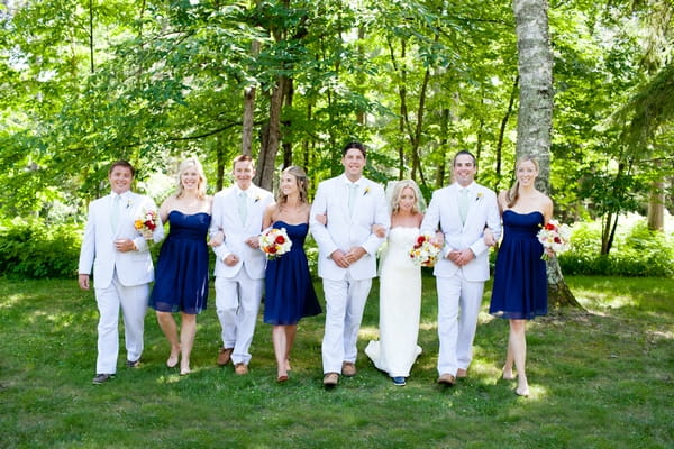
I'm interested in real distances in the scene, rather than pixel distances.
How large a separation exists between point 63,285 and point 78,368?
532 cm

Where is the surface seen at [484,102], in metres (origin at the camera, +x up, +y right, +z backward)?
(2.74, 3.32, -13.77)

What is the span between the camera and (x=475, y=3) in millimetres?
9516

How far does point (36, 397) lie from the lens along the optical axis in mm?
4766

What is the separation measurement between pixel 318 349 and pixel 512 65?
829cm

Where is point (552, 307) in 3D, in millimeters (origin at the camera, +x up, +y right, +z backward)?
(-1036, 2699, -7695)

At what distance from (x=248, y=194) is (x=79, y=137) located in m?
3.94

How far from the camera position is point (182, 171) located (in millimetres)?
5363

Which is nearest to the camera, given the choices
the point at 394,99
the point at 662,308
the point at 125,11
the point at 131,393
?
the point at 131,393

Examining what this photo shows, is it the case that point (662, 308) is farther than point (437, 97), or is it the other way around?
point (437, 97)

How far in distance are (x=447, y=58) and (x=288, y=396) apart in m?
4.41

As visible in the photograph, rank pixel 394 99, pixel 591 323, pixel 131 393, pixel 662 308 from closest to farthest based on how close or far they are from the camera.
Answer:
pixel 131 393
pixel 591 323
pixel 662 308
pixel 394 99

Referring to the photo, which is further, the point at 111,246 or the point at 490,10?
the point at 490,10

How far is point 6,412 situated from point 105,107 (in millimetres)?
3988

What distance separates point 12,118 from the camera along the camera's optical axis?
16.2 m

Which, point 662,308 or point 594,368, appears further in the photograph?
point 662,308

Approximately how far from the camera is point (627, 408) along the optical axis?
4664mm

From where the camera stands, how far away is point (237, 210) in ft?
17.6

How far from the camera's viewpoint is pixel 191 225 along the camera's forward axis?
5.33m

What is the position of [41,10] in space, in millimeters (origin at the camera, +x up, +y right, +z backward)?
(3628, -5018, -10398)

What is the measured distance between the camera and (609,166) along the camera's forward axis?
13.9 meters

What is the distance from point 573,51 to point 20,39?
10224 mm

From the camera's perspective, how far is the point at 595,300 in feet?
31.4
